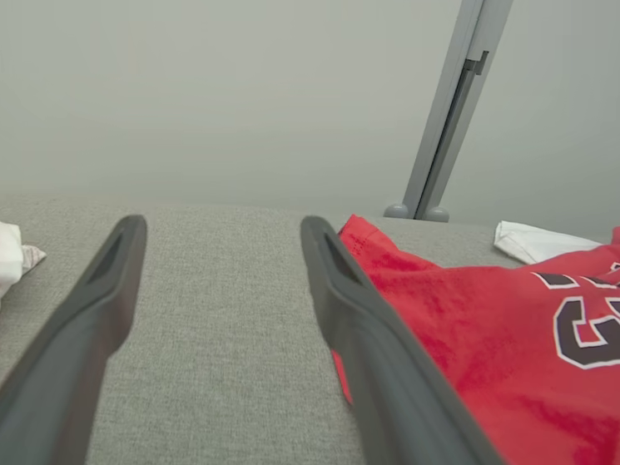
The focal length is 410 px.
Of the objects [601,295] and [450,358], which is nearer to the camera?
[450,358]

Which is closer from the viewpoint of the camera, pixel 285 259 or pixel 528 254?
pixel 285 259

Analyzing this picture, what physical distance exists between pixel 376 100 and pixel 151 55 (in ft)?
1.158

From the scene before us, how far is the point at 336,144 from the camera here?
67.7 centimetres

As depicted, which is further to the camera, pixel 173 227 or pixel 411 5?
pixel 411 5

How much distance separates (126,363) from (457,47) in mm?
615

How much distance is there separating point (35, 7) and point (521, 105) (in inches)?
29.56

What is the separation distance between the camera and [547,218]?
2.591 ft

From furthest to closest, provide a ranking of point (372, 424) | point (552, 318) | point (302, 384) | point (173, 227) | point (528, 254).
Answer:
point (528, 254), point (173, 227), point (552, 318), point (302, 384), point (372, 424)

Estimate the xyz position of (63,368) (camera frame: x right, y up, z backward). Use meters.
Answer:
(-0.039, -0.022, -0.061)

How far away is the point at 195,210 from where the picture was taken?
0.393m

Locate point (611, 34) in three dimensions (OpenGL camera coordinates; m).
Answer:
(0.431, 0.286, -0.630)

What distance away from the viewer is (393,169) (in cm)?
71.1

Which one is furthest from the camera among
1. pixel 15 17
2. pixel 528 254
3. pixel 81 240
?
pixel 15 17

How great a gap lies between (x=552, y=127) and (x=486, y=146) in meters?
0.101

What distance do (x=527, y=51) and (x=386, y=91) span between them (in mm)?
204

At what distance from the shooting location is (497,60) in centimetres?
63.2

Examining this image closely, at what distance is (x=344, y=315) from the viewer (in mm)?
81

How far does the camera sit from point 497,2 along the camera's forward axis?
1.935 ft

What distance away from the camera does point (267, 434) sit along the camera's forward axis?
0.664ft

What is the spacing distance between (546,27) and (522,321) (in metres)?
0.538

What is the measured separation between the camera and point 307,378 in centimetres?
23.4

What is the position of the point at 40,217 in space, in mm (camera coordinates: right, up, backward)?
(-247, 12, -340)
